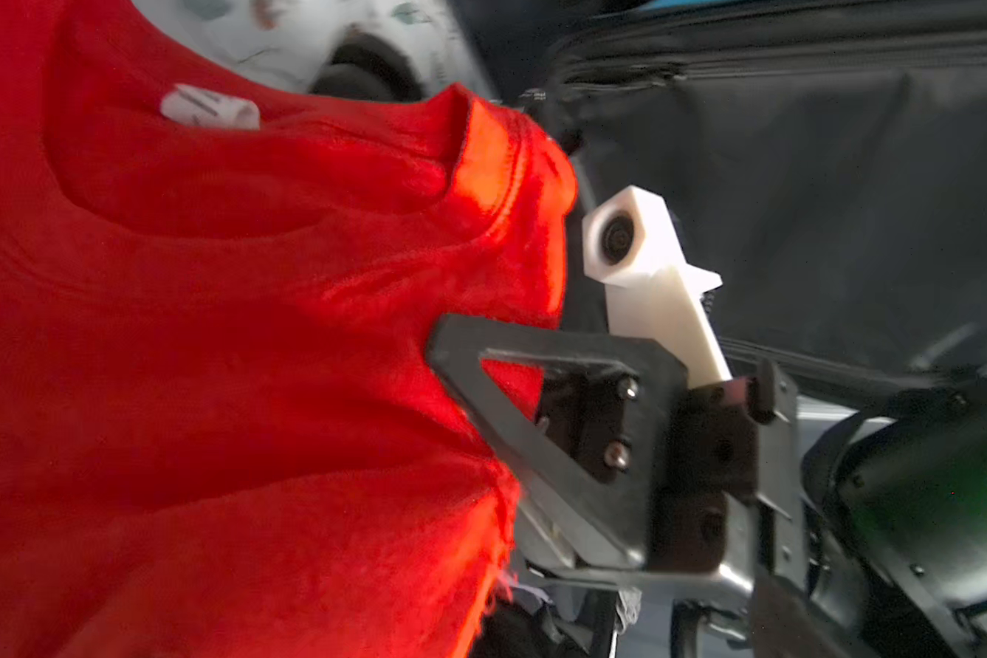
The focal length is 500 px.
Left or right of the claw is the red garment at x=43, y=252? left
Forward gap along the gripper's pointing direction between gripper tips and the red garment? 9.0 cm
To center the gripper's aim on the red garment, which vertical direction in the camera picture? up
